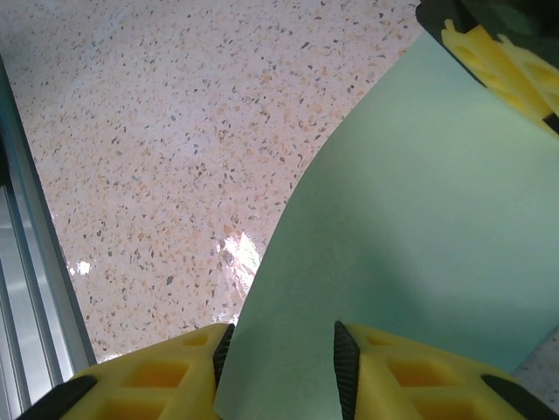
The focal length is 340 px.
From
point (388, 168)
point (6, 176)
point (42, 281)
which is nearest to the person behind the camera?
point (388, 168)

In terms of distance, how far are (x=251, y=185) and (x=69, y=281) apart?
0.437 feet

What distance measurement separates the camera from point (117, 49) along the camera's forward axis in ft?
0.75

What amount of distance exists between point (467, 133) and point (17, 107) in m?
0.33

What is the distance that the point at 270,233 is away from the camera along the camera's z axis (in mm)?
152

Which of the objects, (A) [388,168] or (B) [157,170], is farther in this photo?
(B) [157,170]

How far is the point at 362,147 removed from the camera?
139 millimetres

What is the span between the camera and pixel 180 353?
0.07 metres

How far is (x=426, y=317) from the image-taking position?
11.8 centimetres

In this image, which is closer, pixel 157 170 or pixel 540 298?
pixel 540 298

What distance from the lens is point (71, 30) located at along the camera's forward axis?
0.857 feet

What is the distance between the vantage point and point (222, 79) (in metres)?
0.18

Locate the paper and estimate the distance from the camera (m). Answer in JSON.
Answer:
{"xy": [419, 193], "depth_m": 0.127}

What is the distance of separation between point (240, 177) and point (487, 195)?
103 mm

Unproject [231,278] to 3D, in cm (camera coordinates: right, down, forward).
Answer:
(-2.2, 3.0, 15.6)

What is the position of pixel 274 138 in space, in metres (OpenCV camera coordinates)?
(-0.003, -0.035, 0.160)

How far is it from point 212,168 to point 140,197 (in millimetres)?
50

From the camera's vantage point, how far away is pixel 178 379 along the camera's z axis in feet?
0.24
